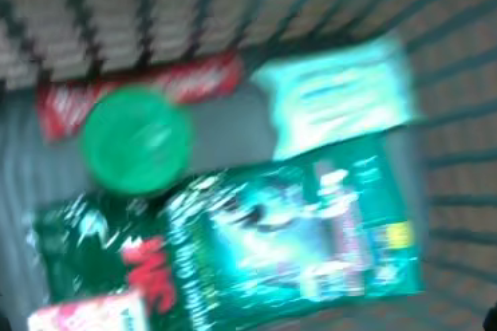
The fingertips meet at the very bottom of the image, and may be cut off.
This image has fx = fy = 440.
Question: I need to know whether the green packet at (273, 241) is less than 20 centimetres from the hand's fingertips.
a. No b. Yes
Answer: a

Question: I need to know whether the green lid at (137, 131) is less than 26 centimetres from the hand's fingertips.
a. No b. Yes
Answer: b

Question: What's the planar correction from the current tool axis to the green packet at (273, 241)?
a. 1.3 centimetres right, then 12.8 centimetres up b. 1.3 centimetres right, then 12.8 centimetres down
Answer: b

